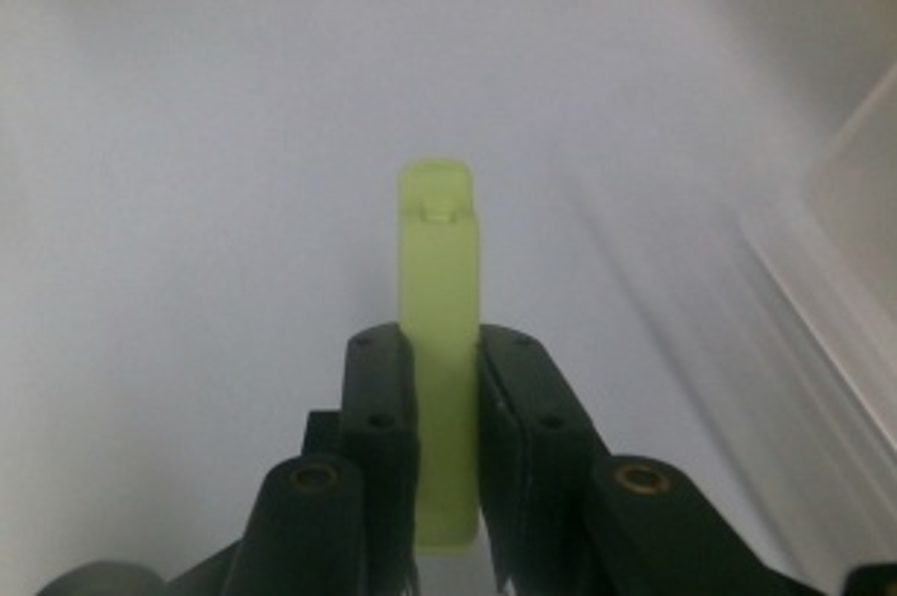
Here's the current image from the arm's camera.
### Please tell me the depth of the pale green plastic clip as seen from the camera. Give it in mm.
87

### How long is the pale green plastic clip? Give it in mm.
55

